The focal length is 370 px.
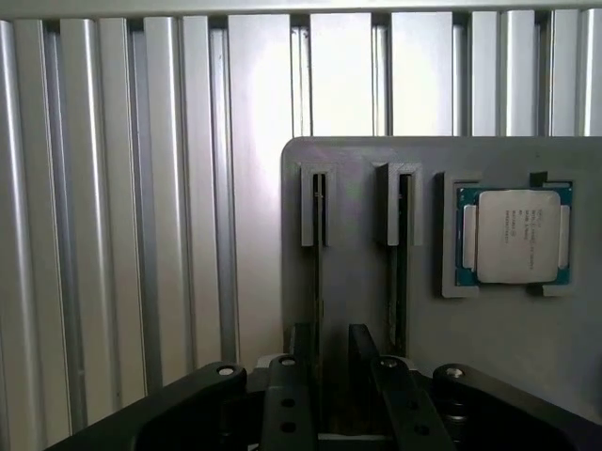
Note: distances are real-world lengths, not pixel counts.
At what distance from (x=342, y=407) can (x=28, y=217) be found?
0.185 m

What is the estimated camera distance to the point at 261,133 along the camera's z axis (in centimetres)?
18.3

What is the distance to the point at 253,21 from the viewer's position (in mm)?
181

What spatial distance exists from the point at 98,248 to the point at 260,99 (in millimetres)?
111

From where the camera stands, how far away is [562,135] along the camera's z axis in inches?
7.27

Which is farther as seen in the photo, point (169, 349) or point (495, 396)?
point (169, 349)

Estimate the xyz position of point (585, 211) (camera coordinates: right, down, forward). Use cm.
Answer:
(13.9, -0.9, 17.8)

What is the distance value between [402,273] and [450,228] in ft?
0.098

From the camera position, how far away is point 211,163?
18.5cm

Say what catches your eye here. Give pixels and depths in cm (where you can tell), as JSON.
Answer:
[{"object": "grey parts holder", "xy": [362, 189], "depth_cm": 17.7}, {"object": "ram", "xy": [320, 254]}, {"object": "seated processor", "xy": [514, 235], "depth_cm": 16.6}]

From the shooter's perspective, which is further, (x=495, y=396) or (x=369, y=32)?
(x=369, y=32)

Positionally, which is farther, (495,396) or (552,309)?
(552,309)

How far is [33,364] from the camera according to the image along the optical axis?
0.189 meters

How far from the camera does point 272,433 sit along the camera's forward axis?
73mm

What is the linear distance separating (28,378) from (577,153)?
297 millimetres

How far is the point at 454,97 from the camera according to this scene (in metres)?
0.185

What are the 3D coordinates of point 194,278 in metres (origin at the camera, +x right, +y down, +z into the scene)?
(-0.053, 0.025, 0.187)

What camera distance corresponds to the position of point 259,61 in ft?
0.597
